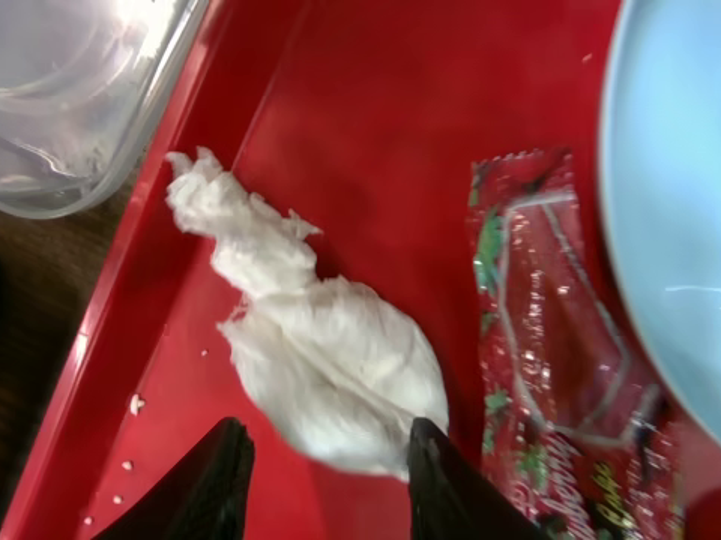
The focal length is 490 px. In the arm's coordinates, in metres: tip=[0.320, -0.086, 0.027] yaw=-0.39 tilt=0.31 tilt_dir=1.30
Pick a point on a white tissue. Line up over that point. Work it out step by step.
White tissue: at (334, 359)
Spot straight below the gripper: (327, 417)
Offset right in the picture ≈ 0.001 m
Offset up in the picture ≈ 0.011 m
Picture right, in the arm's axes = (cos(yaw), sin(yaw)) = (cos(-0.39), sin(-0.39)) = (0.925, -0.380)
Picture up, in the arm's axes = (-sin(yaw), cos(yaw)) = (0.380, 0.925)
Move = offset right * picture right + offset up * picture up = 0.001 * (0.925, -0.380) + 0.011 * (0.380, 0.925) = (0.005, 0.010) m
Target = tip + move = (0.320, -0.086) + (0.005, 0.010) = (0.325, -0.076) m
Distance to move = sqrt(0.005^2 + 0.010^2) = 0.011 m
Lined up to begin with (within 0.02 m)? 0.011 < 0.02, so yes
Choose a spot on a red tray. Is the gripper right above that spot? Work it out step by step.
Red tray: at (347, 96)
Spot straight below the gripper: (327, 417)
Offset right in the picture ≈ 0.003 m
Offset up in the picture ≈ 0.072 m
Picture right, in the arm's axes = (cos(yaw), sin(yaw)) = (cos(-0.39), sin(-0.39)) = (0.925, -0.380)
Picture up, in the arm's axes = (-sin(yaw), cos(yaw)) = (0.380, 0.925)
Move = offset right * picture right + offset up * picture up = 0.003 * (0.925, -0.380) + 0.072 * (0.380, 0.925) = (0.030, 0.065) m
Target = tip + move = (0.320, -0.086) + (0.030, 0.065) = (0.350, -0.021) m
Distance to move = sqrt(0.030^2 + 0.065^2) = 0.072 m
Lined up (within 0.02 m)? 0.072 >= 0.02, so no
